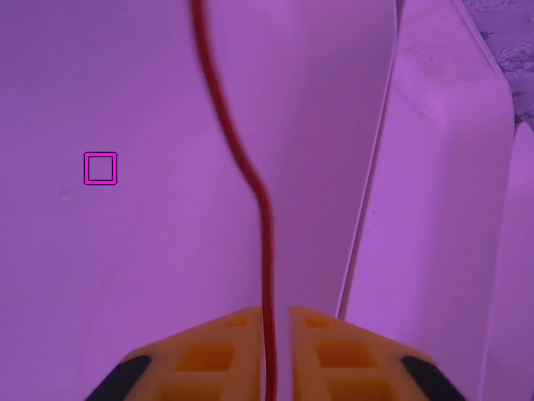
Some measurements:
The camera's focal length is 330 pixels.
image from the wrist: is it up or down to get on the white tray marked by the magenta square up
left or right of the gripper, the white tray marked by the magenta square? left
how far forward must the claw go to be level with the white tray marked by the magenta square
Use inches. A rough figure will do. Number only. 3
